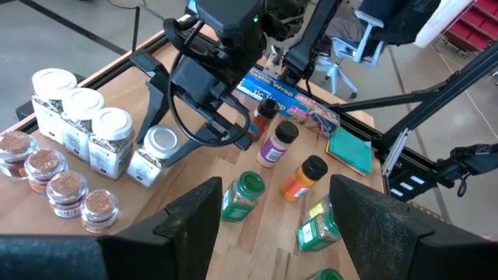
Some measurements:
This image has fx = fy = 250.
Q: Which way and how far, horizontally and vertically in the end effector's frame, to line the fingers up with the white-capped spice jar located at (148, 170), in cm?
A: 15.1 left, then 9.9 down
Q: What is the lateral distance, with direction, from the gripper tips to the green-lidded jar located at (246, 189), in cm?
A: 1.8 left
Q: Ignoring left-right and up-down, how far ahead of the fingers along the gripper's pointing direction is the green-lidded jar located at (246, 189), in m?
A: 0.236
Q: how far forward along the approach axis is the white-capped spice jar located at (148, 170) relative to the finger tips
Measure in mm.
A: 212
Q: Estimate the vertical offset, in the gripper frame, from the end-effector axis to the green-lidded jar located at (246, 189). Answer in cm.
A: 14.1 down
